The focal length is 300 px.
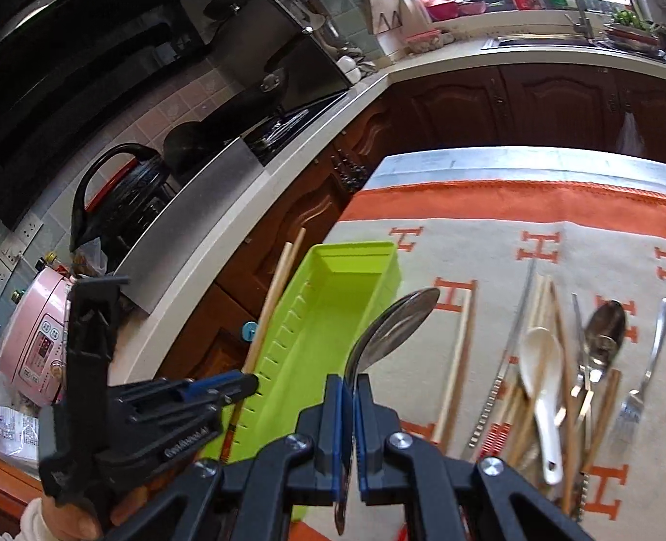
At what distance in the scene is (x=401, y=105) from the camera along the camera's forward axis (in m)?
0.853

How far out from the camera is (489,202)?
0.339 metres

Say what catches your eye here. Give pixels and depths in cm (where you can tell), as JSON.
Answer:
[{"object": "white ceramic spoon", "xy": [543, 388], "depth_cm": 16.9}, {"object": "steel spoon", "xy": [388, 333]}, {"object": "fork", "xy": [640, 388]}]

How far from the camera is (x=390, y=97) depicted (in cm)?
81.3

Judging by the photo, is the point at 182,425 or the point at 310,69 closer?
the point at 182,425

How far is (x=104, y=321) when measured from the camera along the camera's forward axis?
0.361 ft

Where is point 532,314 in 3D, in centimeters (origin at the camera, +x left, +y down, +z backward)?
(-17.9, 3.5, -22.0)

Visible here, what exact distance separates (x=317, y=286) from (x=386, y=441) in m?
0.303

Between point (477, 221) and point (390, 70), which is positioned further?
point (390, 70)

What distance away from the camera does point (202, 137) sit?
0.882 m

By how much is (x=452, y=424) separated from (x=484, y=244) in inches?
7.87

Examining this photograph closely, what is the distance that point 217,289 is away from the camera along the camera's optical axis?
46.1 centimetres

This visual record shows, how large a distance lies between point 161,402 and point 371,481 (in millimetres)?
190

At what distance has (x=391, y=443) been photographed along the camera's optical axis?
7.0 centimetres

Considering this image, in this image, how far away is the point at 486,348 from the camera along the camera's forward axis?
226 millimetres

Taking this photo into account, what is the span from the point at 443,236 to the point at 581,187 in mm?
210

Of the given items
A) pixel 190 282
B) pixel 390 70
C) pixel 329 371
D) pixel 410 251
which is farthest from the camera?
pixel 390 70

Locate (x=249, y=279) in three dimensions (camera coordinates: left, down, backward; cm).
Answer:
(14.7, 1.5, -51.0)
